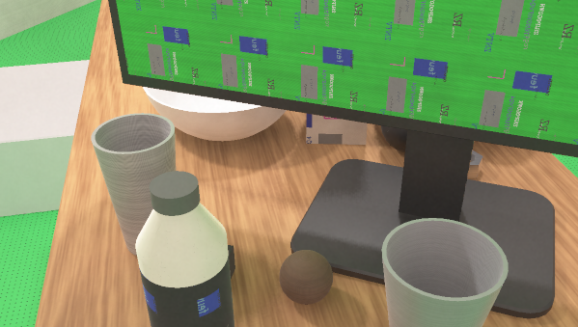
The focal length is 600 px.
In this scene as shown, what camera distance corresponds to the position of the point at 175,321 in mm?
394

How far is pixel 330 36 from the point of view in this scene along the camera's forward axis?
48.6cm

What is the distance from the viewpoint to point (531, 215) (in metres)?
0.558

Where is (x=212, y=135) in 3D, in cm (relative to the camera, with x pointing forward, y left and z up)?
(65.6, 8.3, 3.1)

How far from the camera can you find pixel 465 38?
44.9 cm

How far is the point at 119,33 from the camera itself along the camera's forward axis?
1.834 feet

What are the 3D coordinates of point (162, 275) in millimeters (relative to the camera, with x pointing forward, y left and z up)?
(373, 79, -70)

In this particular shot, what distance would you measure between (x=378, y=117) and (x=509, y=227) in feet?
0.527

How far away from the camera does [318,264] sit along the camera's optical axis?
46.2 cm

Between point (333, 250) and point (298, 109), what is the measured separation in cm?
12.7

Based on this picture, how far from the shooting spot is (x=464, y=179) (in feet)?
1.714

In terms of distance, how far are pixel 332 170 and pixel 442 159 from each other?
5.42 inches

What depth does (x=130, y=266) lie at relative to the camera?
520 millimetres

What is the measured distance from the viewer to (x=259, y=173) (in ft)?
2.103

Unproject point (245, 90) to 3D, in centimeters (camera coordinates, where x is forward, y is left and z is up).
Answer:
(54.2, 3.9, 6.6)
